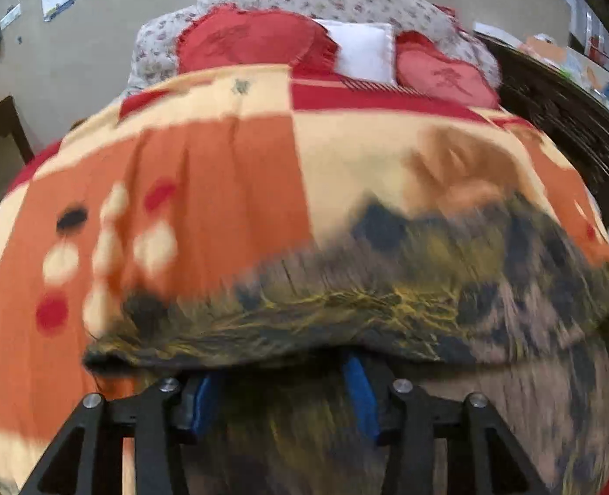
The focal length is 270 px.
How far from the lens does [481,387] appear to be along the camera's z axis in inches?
4.59

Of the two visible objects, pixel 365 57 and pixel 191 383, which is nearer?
pixel 191 383

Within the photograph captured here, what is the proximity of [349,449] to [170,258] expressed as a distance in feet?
0.472

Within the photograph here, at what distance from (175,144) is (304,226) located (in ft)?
0.434

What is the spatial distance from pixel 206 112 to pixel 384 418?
267mm

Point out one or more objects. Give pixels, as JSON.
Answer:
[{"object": "dark patterned garment", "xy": [382, 298]}]

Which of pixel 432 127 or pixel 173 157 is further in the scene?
pixel 432 127

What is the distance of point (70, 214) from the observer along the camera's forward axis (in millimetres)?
158

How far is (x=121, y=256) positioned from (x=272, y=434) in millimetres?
140

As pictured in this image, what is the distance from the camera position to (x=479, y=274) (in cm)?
15.9

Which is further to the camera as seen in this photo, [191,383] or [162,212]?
[162,212]

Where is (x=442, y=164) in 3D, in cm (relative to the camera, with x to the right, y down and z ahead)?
(11.7, -7.1, 19.8)

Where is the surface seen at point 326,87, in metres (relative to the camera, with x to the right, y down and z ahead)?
(0.031, -0.204, 0.295)

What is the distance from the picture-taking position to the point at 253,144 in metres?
0.196

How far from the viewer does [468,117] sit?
26.5 centimetres

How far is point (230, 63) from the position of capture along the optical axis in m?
0.489

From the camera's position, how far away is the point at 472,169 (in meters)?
0.196

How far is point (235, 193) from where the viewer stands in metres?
0.176
